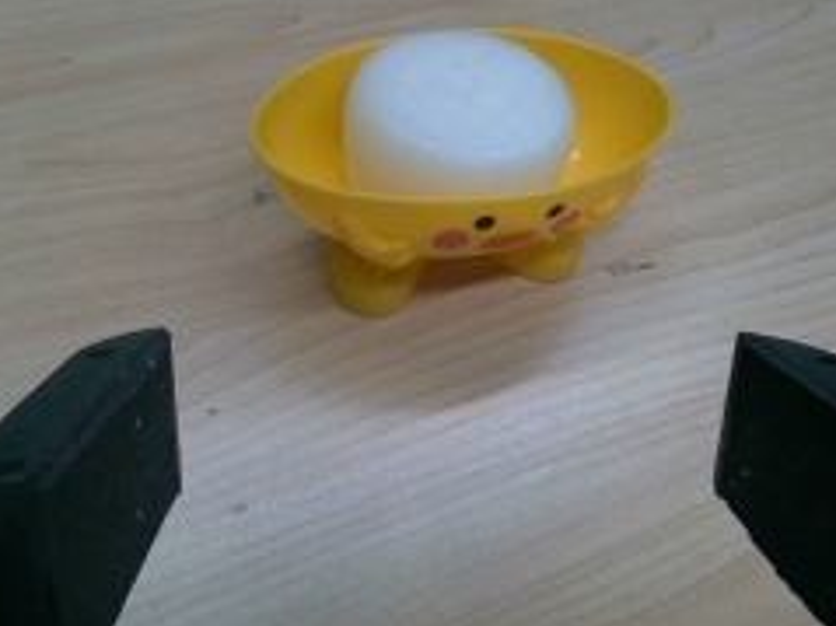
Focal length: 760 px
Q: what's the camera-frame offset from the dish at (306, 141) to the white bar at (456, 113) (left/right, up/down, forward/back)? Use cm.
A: 4.2 right / 0.2 up / 2.4 back
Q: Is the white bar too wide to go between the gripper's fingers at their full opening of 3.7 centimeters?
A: Yes
